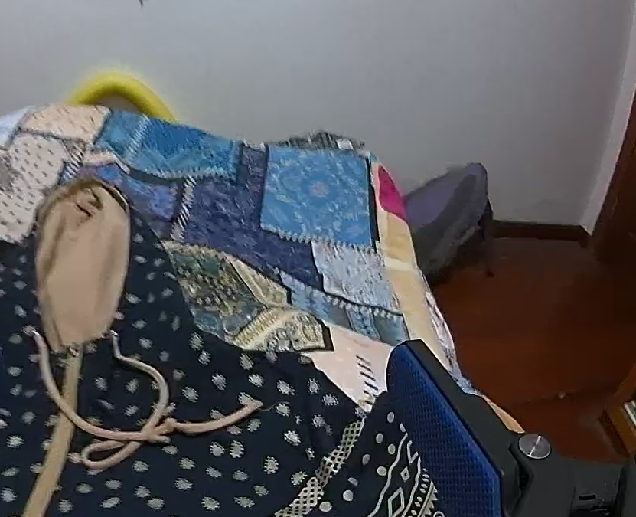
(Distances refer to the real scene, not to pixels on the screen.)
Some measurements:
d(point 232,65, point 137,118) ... 0.7 metres.
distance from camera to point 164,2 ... 1.2 metres.
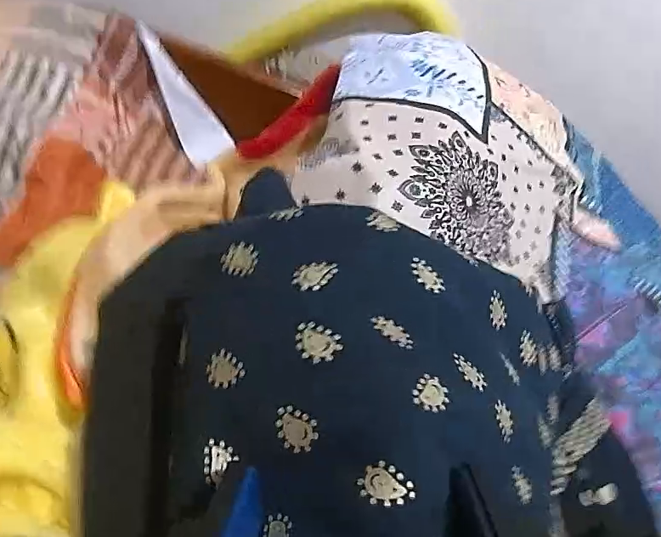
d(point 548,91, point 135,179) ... 1.0 metres.
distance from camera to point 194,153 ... 0.6 metres.
